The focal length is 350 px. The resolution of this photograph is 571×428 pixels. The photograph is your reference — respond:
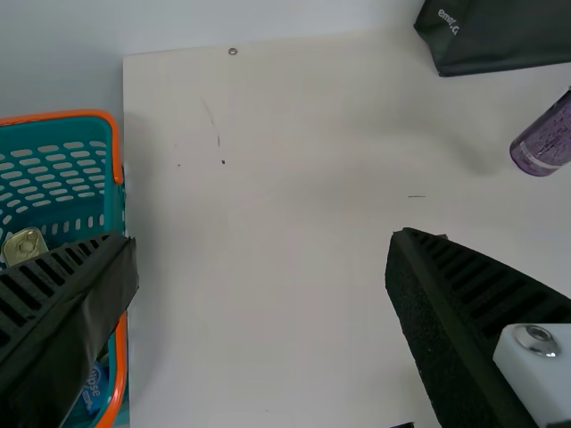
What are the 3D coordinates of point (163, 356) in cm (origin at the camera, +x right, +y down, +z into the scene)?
(-12.7, 15.4, 36.0)

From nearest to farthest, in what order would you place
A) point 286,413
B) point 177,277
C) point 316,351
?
point 286,413
point 316,351
point 177,277

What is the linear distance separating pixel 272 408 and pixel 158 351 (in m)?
0.13

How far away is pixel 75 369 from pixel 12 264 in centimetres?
52.7

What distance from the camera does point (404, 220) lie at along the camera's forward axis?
1.437 ft

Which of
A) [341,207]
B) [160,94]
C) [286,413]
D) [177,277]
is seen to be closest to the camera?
[286,413]

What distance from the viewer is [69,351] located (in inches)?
3.05

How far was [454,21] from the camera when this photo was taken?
1.672ft

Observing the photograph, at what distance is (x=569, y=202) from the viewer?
1.500ft

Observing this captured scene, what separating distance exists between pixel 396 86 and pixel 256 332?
1.348 feet

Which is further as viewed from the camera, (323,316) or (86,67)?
(86,67)

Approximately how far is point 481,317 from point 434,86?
0.54 m

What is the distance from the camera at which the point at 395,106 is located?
20.34 inches

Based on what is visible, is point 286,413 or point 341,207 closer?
point 286,413

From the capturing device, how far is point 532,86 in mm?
547

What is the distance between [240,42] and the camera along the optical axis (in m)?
0.56

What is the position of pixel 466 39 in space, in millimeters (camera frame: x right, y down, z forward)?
(266, -248, 507)

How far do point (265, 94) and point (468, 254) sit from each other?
465mm

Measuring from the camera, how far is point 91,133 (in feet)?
1.48

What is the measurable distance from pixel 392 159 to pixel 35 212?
560 mm

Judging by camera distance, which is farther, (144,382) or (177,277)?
(177,277)

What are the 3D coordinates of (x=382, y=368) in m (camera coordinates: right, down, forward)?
(0.101, 0.168, 0.363)

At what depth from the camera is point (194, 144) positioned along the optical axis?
0.47 meters
